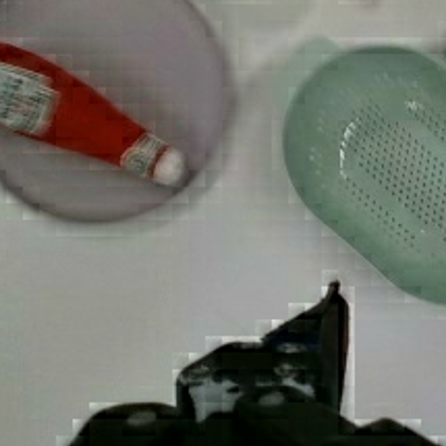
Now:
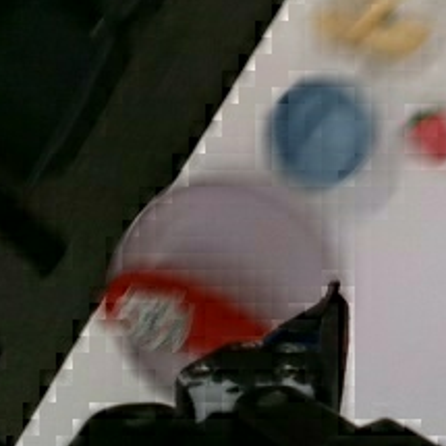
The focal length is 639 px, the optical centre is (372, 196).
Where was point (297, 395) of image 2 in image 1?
on the gripper
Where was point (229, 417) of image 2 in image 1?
on the gripper
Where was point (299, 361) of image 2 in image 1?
on the gripper
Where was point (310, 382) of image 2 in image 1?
on the gripper
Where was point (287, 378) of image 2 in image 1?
on the gripper
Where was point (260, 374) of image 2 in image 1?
on the gripper
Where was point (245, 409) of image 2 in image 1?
on the gripper
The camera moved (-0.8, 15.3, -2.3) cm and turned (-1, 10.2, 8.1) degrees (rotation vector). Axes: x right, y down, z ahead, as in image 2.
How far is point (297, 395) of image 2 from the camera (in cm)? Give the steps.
Match in image 1: it moves with the camera, so can't triangulate
Depth ≈ 10.3 cm
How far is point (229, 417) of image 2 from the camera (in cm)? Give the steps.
Match in image 1: it moves with the camera, so can't triangulate
Depth ≈ 10.4 cm
